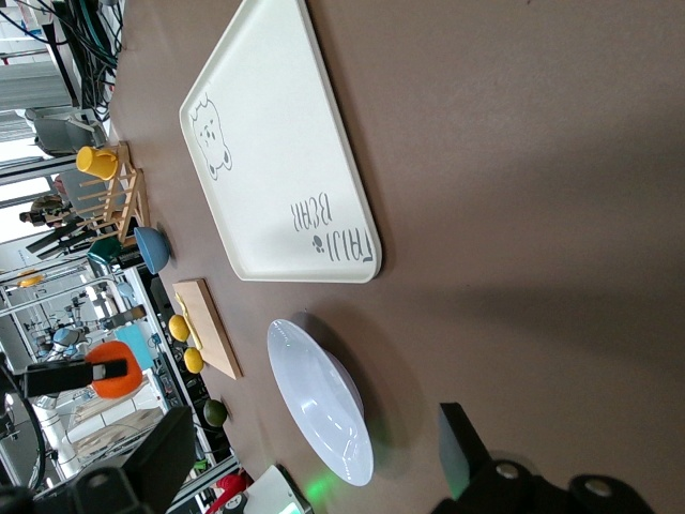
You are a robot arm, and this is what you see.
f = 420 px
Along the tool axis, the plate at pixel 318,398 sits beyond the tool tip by 0.377 m.
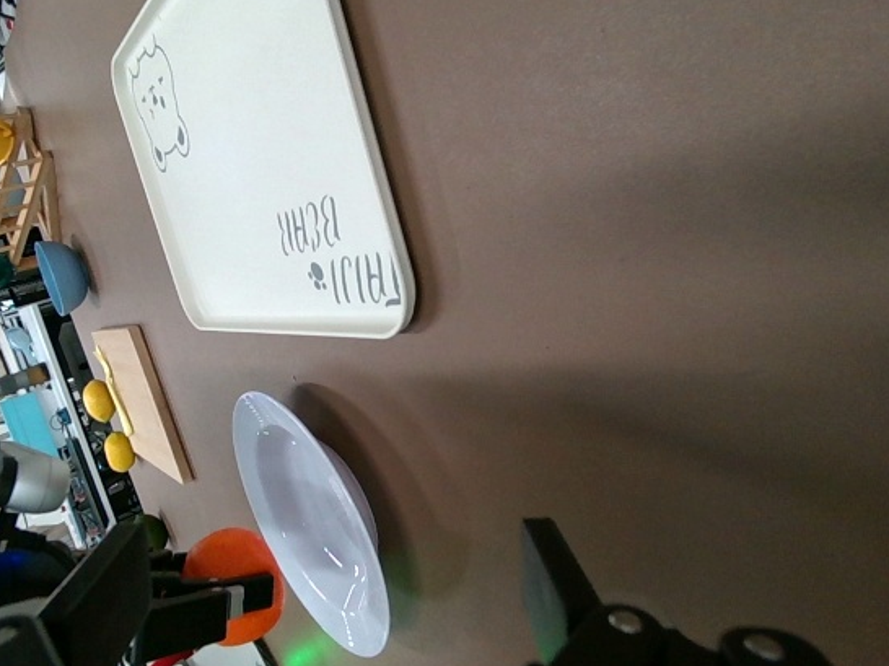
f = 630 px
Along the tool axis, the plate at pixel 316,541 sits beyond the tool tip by 0.358 m.
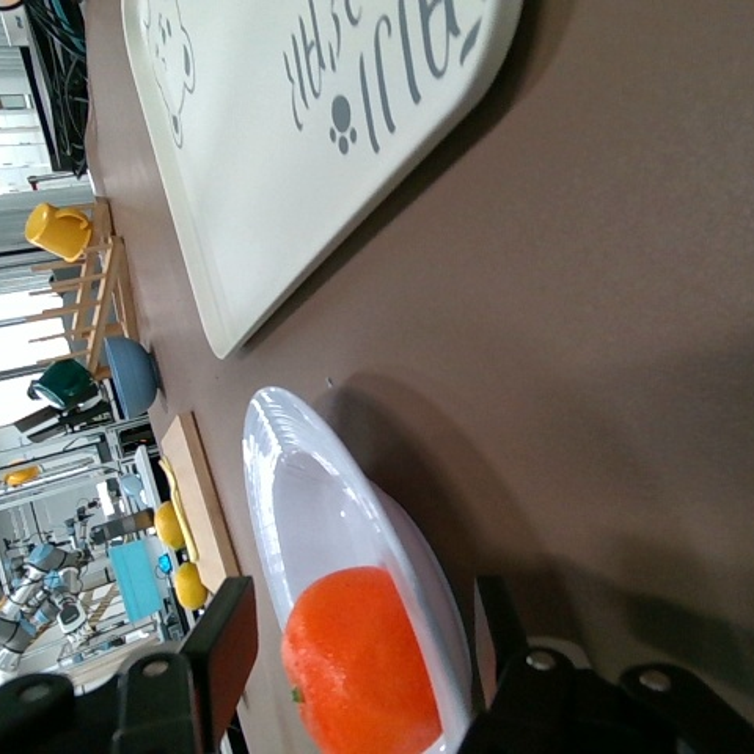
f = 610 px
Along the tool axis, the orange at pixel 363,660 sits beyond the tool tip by 0.042 m.
